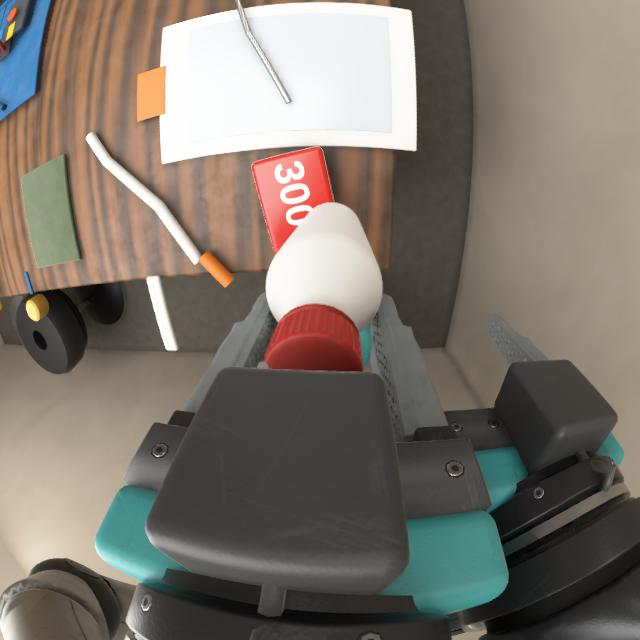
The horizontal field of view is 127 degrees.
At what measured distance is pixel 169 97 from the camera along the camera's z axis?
0.314m

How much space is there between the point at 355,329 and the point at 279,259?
5.3cm

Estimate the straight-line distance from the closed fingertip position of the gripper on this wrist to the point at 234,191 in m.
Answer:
0.331

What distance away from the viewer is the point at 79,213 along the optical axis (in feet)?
1.294

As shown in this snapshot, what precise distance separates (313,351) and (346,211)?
170 mm

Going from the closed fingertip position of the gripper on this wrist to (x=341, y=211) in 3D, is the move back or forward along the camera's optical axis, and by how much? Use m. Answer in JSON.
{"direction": "forward", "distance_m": 0.037}

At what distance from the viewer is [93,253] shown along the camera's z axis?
1.427 ft

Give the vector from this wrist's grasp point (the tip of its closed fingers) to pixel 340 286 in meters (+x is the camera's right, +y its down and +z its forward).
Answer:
(0.004, -0.004, -0.060)

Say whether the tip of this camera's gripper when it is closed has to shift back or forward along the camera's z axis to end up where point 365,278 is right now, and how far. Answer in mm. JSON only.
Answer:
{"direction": "back", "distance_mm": 49}

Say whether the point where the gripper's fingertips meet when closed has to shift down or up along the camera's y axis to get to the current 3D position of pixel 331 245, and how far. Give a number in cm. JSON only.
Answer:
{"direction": "up", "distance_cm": 2.3}

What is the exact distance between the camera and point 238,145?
14.33 inches

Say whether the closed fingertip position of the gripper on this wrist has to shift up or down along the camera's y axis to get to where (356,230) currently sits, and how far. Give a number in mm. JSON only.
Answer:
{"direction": "up", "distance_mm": 43}

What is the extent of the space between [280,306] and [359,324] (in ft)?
0.107

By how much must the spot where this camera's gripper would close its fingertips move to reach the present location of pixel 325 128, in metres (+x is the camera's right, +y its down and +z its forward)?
(0.005, -0.268, 0.186)

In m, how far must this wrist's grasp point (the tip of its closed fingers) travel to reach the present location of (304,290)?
0.063

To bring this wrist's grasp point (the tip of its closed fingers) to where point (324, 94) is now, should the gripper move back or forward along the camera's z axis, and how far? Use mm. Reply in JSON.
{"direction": "forward", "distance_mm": 160}

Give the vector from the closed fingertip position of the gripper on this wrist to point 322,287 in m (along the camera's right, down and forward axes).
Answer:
(-0.002, -0.004, -0.063)

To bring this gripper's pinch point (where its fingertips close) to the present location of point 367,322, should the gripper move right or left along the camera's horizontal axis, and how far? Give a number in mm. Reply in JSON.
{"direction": "right", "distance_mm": 18}

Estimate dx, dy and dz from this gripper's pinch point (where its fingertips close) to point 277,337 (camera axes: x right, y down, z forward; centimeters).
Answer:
(-1.5, 1.3, -8.7)

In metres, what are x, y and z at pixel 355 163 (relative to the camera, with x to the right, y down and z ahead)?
(0.053, -0.234, 0.387)
